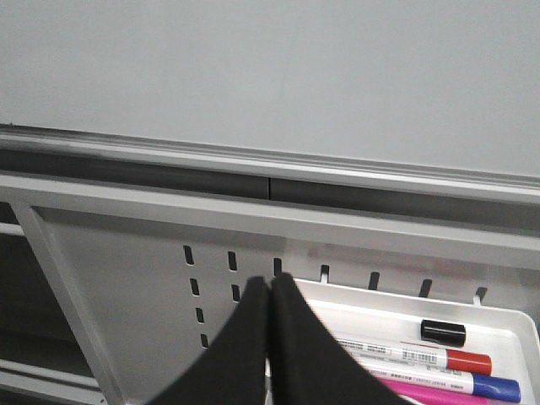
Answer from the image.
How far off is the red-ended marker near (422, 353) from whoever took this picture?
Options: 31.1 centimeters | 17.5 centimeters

31.1 centimeters

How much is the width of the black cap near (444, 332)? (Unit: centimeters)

1.7 centimeters.

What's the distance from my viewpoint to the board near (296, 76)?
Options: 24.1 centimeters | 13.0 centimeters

24.1 centimeters

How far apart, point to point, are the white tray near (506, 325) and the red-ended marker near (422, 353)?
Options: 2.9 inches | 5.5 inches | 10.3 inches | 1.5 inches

2.9 inches

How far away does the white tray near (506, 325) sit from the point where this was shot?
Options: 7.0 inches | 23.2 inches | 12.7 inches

12.7 inches

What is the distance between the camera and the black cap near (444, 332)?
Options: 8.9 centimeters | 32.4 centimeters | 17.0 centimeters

32.4 centimeters

